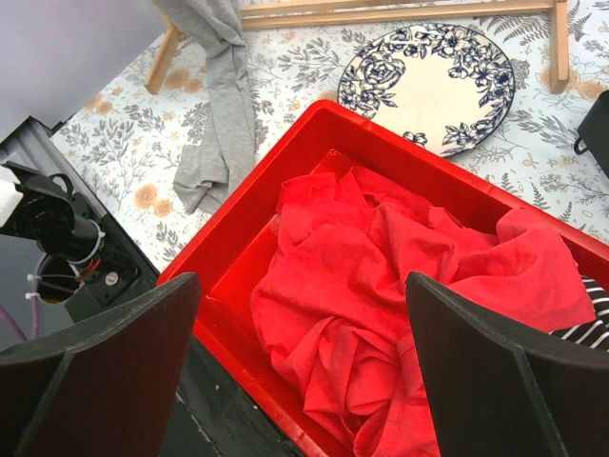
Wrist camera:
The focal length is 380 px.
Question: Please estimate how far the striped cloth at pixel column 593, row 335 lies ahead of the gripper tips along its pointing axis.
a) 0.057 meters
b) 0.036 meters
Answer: b)

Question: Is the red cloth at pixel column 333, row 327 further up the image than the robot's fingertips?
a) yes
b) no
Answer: b)

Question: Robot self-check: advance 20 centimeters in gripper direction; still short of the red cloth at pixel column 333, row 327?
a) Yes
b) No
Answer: b)

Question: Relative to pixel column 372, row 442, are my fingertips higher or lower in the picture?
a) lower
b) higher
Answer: b)

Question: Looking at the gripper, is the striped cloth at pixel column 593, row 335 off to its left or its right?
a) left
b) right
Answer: b)

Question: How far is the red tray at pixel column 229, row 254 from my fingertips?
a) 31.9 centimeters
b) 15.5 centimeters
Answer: a)

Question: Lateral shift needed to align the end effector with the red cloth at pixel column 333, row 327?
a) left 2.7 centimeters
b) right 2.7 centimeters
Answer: b)

